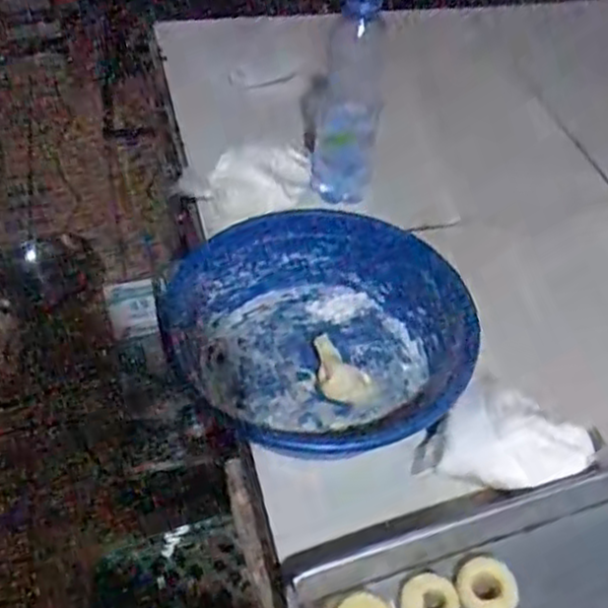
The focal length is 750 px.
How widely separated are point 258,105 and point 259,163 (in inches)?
10.83

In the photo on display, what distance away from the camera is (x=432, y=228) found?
2.899 feet

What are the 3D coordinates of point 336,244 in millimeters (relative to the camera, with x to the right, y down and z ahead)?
(32, -58, 736)

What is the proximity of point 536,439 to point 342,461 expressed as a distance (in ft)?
0.519

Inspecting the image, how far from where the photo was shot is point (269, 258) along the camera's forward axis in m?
0.727

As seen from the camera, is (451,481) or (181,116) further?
(181,116)

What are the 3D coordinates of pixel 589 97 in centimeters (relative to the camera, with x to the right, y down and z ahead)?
(31.0, -22.4, 80.1)

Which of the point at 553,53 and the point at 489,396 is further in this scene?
the point at 553,53

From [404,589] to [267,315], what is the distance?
0.946ft

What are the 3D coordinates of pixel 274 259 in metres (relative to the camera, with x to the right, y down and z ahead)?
(-0.029, -0.043, 0.728)

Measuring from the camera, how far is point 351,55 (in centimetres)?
74.7

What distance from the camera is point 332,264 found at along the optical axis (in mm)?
737

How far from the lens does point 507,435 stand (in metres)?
0.587

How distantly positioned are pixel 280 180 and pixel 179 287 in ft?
0.687

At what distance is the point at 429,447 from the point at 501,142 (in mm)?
394

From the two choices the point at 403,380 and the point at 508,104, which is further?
the point at 508,104

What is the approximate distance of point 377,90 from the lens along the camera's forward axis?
769 millimetres

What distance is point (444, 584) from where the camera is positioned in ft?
1.748

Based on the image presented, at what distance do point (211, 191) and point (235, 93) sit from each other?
0.327 metres

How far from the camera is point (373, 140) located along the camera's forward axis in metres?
0.805

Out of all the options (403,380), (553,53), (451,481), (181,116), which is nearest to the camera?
(451,481)

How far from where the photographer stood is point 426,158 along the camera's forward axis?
82.8cm

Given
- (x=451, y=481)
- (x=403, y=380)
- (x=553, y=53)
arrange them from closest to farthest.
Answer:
(x=451, y=481)
(x=403, y=380)
(x=553, y=53)
